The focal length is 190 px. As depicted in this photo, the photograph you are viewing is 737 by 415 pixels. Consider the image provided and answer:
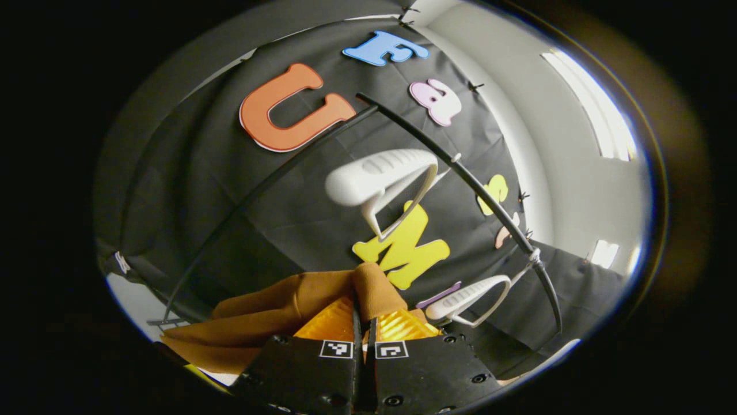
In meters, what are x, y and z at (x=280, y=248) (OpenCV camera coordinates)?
(-0.247, 0.122, 0.477)

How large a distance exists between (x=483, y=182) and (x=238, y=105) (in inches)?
36.94

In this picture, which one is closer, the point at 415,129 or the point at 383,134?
the point at 415,129

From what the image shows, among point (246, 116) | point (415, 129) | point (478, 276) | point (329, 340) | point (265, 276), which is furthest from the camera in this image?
point (478, 276)

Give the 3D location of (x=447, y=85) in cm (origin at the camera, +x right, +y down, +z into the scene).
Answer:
(32.6, -57.2, 52.2)

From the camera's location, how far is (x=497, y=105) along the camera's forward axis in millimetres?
617

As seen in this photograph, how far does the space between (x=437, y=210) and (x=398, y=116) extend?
1.447 feet

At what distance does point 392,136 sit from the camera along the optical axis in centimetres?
50.2

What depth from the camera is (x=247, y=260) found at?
45.4 centimetres

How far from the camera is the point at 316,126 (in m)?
0.425

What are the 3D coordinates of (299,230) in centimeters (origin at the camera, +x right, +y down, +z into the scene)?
(-18.4, 6.3, 48.3)

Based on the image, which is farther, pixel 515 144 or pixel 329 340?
pixel 515 144

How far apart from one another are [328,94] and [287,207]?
1.241ft

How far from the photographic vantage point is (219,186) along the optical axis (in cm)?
38.4

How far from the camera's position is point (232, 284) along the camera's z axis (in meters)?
0.455

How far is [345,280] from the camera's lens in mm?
138

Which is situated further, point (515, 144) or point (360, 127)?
point (515, 144)

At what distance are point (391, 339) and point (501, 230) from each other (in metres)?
0.971

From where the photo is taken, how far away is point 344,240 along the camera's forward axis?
20.93 inches

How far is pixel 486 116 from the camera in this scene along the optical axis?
1.986 ft

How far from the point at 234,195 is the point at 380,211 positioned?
16.59 inches

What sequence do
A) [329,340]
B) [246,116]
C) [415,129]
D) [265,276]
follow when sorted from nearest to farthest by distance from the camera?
[329,340] → [415,129] → [246,116] → [265,276]

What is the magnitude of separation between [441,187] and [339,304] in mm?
582
